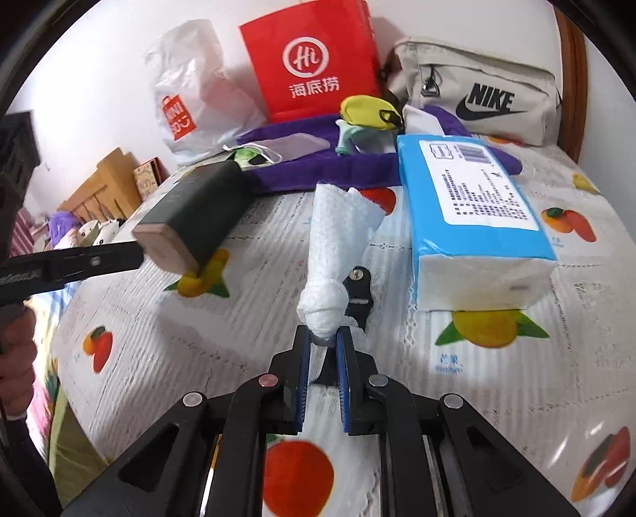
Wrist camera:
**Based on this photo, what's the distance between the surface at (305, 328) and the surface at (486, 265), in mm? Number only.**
96

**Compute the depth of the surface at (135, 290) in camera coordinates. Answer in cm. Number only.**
22.6

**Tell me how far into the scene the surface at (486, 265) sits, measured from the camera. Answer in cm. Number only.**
10.4

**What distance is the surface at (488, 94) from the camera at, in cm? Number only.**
25.8

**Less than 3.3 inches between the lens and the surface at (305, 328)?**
No.

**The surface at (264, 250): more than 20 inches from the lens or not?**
No.

